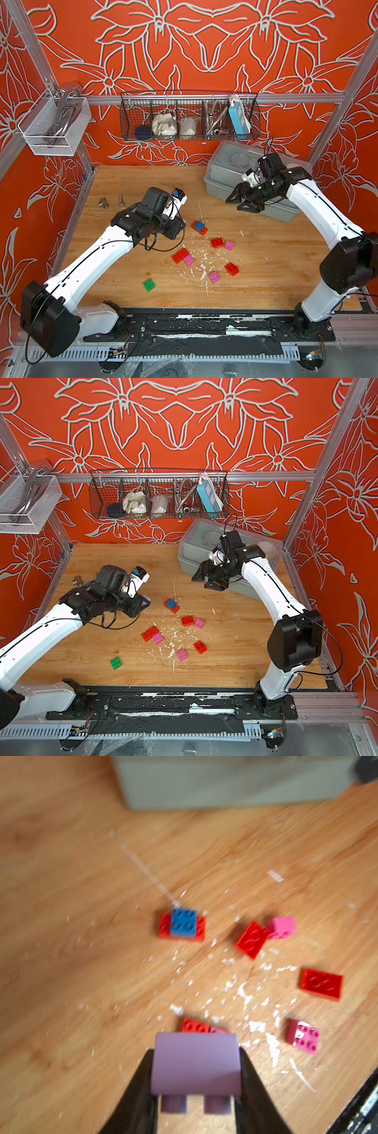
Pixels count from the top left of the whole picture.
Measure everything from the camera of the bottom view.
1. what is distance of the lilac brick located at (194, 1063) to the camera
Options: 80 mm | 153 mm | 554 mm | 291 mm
80 mm
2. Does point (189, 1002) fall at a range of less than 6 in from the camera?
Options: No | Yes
No
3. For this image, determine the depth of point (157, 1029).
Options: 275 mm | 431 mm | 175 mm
275 mm
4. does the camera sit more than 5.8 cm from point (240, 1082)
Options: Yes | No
Yes
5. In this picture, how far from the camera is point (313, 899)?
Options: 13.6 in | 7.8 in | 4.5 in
13.6 in
